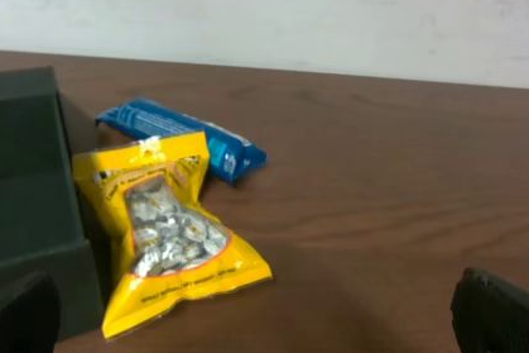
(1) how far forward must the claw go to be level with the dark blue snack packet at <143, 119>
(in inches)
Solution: 12.2
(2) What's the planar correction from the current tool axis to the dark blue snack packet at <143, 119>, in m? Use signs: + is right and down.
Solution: [-0.110, 0.069]
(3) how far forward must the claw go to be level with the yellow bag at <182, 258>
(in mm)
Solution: 144
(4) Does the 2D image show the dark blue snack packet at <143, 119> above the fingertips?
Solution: yes
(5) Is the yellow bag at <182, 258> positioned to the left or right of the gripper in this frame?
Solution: left
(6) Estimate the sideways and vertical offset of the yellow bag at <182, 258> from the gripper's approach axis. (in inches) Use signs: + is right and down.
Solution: [-1.8, 4.1]
